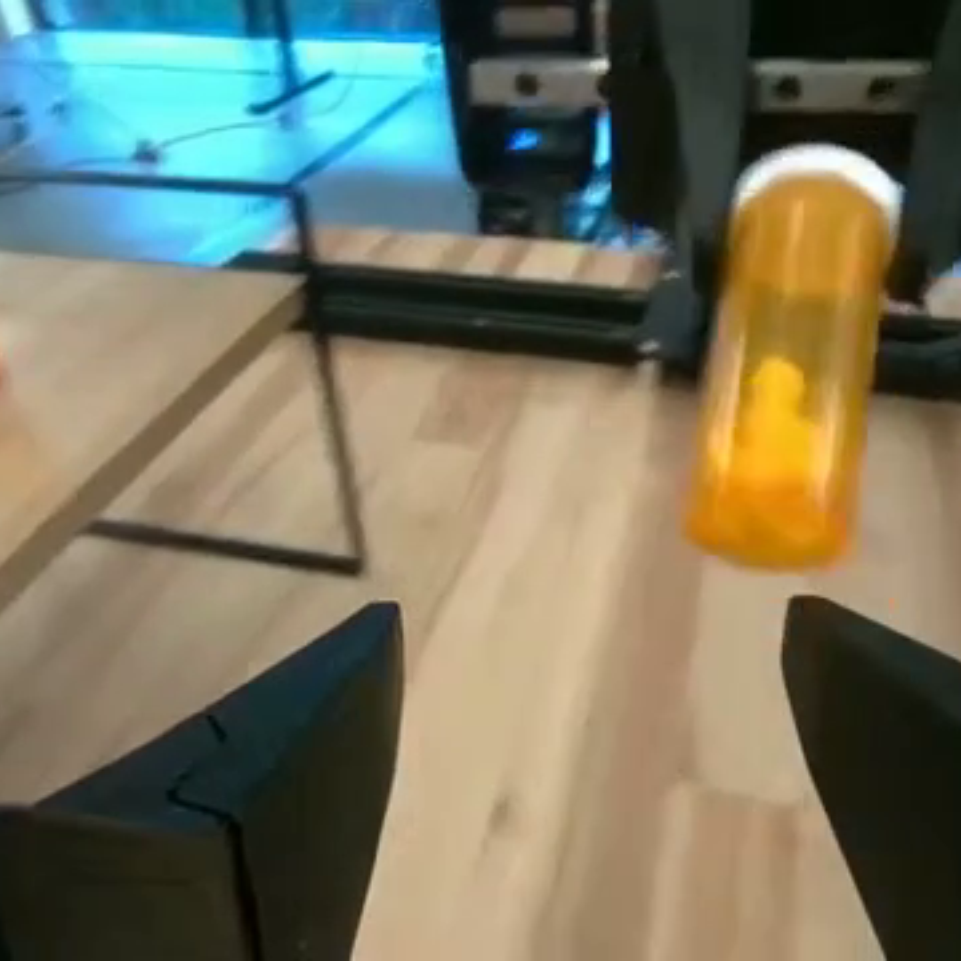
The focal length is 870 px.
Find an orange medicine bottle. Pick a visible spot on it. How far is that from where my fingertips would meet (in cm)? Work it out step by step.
Where the fingertips would meet: pixel (593, 640), depth ~ 11.0 cm
Orange medicine bottle: pixel (791, 348), depth ~ 12.2 cm
Forward = object depth - fingertip depth = 12.2 - 11.0 = 1.2 cm
Right of the fingertips ~ 2.9 cm
Down from the fingertips ~ -3.9 cm
Straight-line distance = sqrt(forward**2 + right**2 + down**2) = sqrt(1.2**2 + 2.9**2 + (-3.9)**2) = 5.0 cm
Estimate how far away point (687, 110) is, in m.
0.15
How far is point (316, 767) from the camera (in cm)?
7.4
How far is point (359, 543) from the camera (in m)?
0.40
